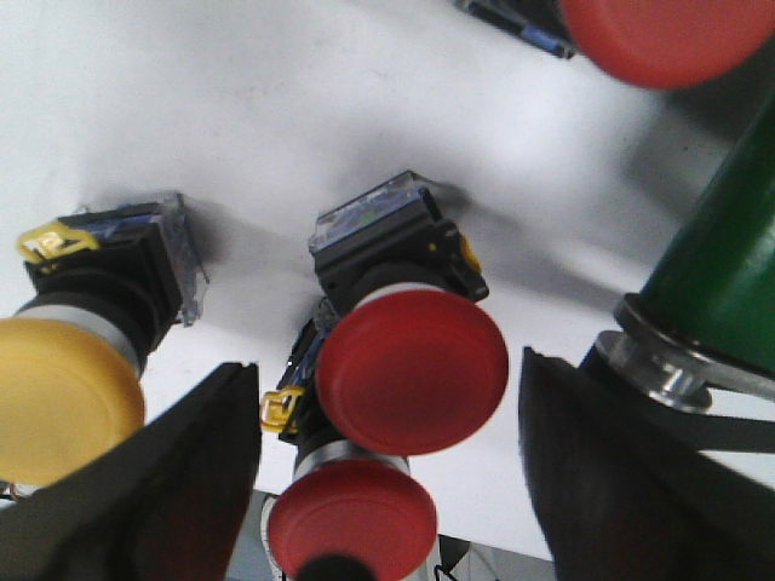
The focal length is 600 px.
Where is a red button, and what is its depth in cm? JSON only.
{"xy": [413, 369], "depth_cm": 11.5}
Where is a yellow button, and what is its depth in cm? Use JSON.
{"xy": [70, 396], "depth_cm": 11.2}
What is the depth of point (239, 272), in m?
0.188
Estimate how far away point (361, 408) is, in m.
0.118
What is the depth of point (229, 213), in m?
0.179
